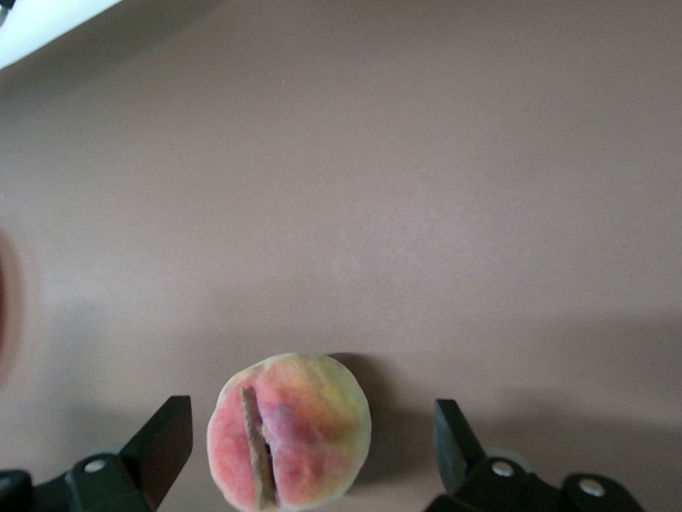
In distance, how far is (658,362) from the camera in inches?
6.64

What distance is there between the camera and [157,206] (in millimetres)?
317

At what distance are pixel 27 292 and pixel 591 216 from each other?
1.539 ft

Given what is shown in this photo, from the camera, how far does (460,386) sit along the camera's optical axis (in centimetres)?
20.5

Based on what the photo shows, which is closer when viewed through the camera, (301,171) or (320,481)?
(320,481)

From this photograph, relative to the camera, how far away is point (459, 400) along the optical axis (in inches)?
8.06

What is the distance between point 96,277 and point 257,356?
181 mm

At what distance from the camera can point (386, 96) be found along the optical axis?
9.20 inches

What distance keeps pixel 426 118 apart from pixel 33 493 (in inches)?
8.54

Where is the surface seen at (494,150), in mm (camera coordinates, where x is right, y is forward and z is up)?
(75, 204, 53)

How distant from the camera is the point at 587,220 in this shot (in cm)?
18.4

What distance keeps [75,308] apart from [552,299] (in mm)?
372

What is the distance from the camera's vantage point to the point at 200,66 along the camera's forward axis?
12.03 inches

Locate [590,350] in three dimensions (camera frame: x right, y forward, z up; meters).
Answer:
(0.109, 0.180, -0.041)

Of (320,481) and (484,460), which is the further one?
(320,481)

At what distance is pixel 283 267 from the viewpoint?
10.19 inches
